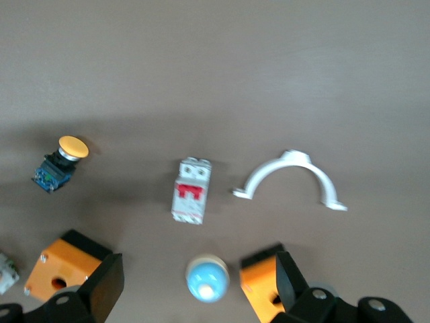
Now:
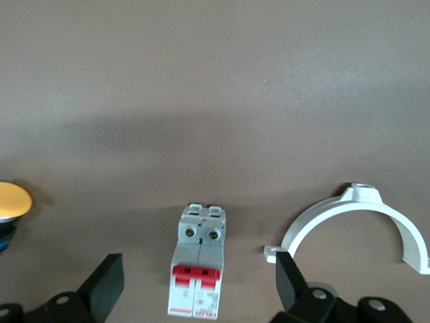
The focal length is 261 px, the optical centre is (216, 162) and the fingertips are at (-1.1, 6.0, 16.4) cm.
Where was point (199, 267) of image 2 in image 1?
[192, 185]
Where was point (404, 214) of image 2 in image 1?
[321, 170]
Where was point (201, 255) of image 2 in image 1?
[193, 181]
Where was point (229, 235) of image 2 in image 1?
[212, 180]
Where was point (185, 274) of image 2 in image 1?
[183, 188]
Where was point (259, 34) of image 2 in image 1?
[236, 53]
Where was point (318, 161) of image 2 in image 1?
[269, 134]
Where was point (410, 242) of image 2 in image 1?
[325, 189]
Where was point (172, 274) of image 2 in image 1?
[175, 188]
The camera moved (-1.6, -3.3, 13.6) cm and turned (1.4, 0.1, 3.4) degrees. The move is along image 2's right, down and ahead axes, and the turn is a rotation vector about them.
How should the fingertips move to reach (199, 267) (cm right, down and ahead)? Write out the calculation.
In image 1: (192, 185)
Lens distortion: small
Without the rotation = (192, 185) rotated by (-1.4, -0.1, -3.4) degrees = (193, 193)
Disparity in y = 193 - 267 = -74 px
Pixels from centre = 193 - 162 = 31 px
Depth = (focal length * move down - pixels from centre * move ahead) / disparity = (261 * (-3.3) - 31 * 13.6) / (-74) = (-861.3 - 421.6) / (-74) = -1282.9 / (-74) = 17.3 cm
Right of the camera = (x - centre x) * depth / focal length = (199 - 216) * 17.3 / 261 = -1.1 cm
Down from the camera = (y - centre y) * depth / focal length = (267 - 162) * 17.3 / 261 = 7.0 cm
Offset = (right, down, depth) - fingertips = (-1.1, 7.0, 17.3) - (-1.1, 6.0, 16.4) = (0.0, 1.0, 0.9) cm
Between the fingers? maybe
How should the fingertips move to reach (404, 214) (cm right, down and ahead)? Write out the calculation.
In image 1: (321, 170)
Lens distortion: small
Without the rotation = (321, 170) rotated by (-1.4, -0.1, -3.4) degrees = (321, 170)
Disparity in x = 321 - 404 = -83 px
Pixels from centre = 321 - 216 = 105 px
Depth = (focal length * move right - pixels from centre * move ahead) / disparity = (261 * (-1.6) - 105 * 13.6) / (-83) = (-417.6 - 1428) / (-83) = -1845.6 / (-83) = 22.2 cm
Right of the camera = (x - centre x) * depth / focal length = (404 - 216) * 22.2 / 261 = 16.0 cm
Down from the camera = (y - centre y) * depth / focal length = (214 - 162) * 22.2 / 261 = 4.4 cm
Offset = (right, down, depth) - fingertips = (16.0, 4.4, 22.2) - (-1.1, 6.0, 16.4) = (17.1, -1.6, 5.8) cm
Between the fingers? no
